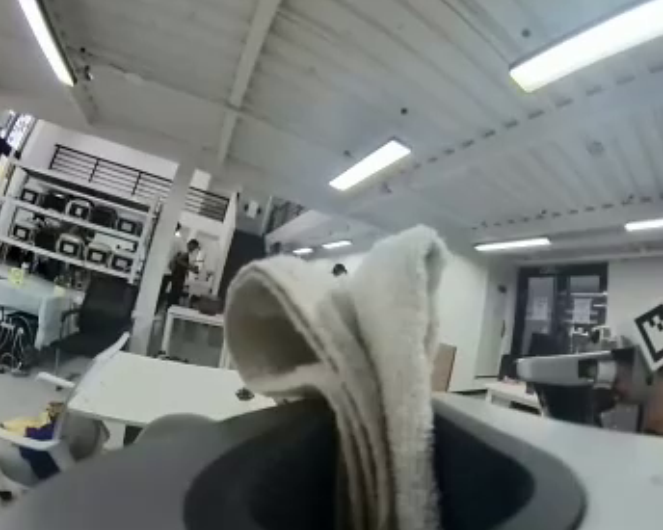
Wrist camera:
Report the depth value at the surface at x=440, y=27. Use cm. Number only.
137.2
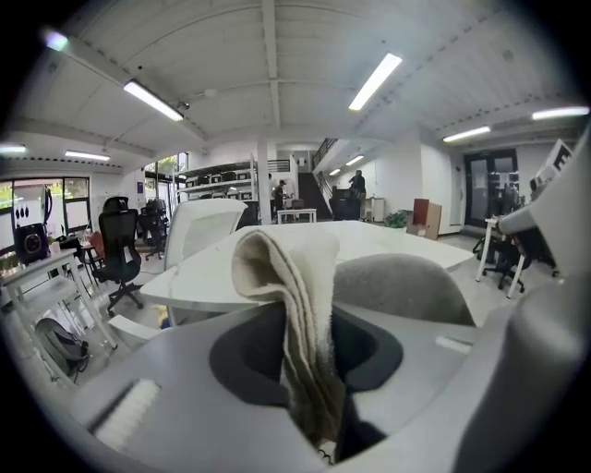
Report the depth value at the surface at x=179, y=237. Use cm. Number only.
23.4
